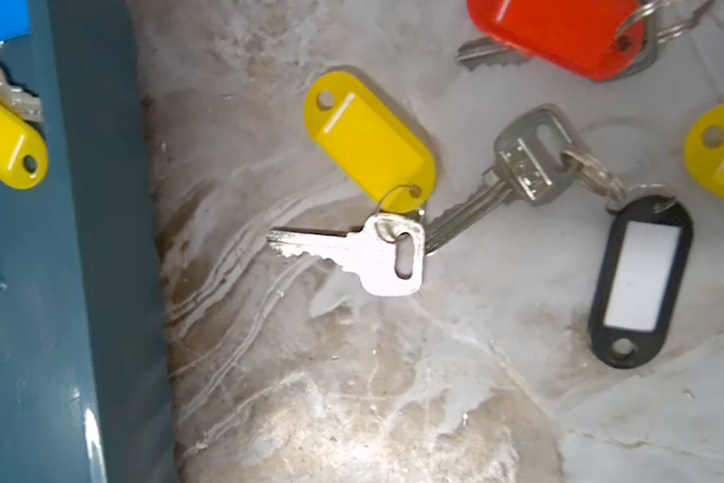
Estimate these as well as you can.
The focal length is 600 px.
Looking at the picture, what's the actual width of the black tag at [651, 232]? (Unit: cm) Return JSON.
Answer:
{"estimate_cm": 2.2}
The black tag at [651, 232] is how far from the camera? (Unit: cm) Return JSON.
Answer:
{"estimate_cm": 17.2}
